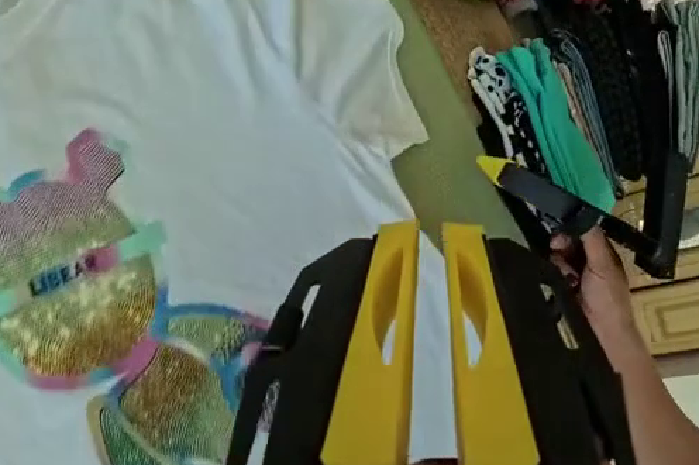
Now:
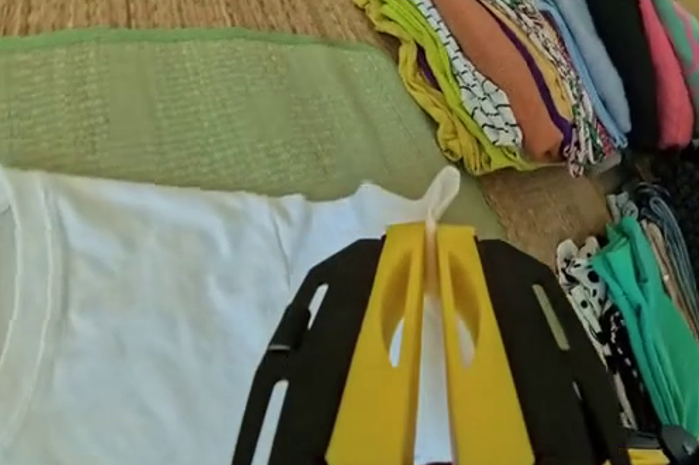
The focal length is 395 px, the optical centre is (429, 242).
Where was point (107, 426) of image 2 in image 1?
[99, 50]
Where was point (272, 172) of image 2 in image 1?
out of view
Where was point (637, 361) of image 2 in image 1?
[538, 141]
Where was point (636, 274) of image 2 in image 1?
[537, 71]
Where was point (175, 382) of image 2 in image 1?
[157, 30]
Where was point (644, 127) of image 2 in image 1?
out of view
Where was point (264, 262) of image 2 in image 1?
out of view
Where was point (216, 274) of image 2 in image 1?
out of view
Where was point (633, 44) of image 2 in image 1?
out of view
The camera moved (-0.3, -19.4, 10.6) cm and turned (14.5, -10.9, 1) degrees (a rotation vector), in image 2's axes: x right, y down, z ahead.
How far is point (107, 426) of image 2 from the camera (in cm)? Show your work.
Match in image 1: (99, 50)
Lens distortion: too large to triangulate
Depth by eye: about 18.3 cm
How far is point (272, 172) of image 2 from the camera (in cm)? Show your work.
Match in image 1: out of view, so can't triangulate
Depth by eye: about 34.9 cm
